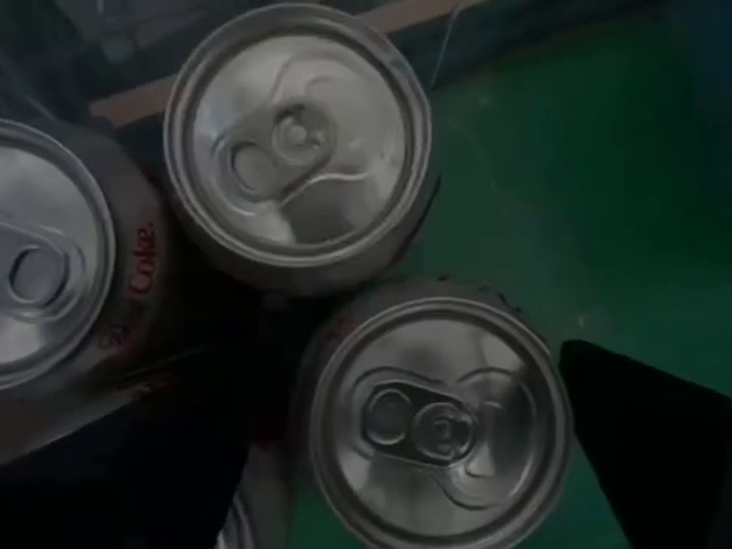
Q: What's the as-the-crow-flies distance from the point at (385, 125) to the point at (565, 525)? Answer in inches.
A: roughly 8.2 inches
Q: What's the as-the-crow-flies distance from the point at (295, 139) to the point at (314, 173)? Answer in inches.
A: roughly 0.3 inches
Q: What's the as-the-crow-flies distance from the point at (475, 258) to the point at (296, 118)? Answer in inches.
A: roughly 5.6 inches
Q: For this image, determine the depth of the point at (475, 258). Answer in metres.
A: roughly 0.221 metres
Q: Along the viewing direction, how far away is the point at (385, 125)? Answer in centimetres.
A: roughly 9.6 centimetres
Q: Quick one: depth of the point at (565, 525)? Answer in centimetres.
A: roughly 22.2 centimetres
